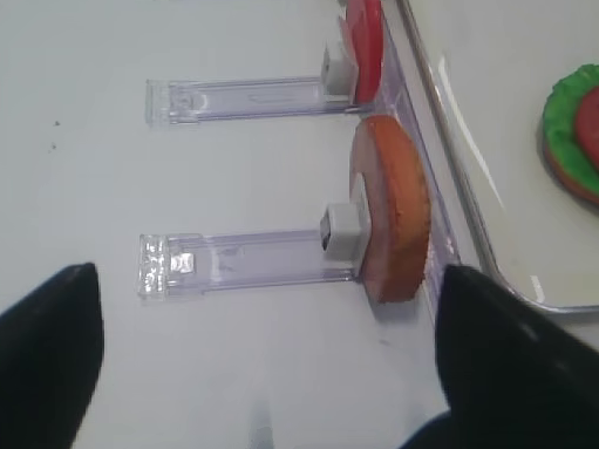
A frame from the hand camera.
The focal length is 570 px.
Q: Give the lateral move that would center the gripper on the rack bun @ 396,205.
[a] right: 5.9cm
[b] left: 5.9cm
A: [a]
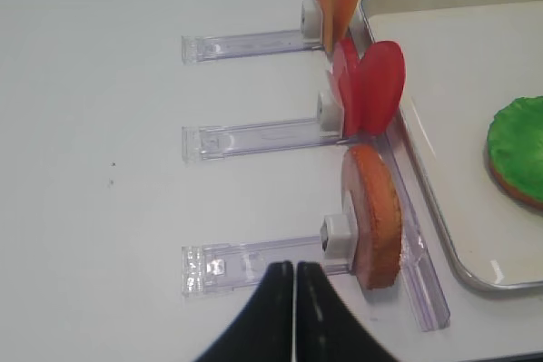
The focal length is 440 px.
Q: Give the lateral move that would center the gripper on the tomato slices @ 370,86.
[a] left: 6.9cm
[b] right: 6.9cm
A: [b]
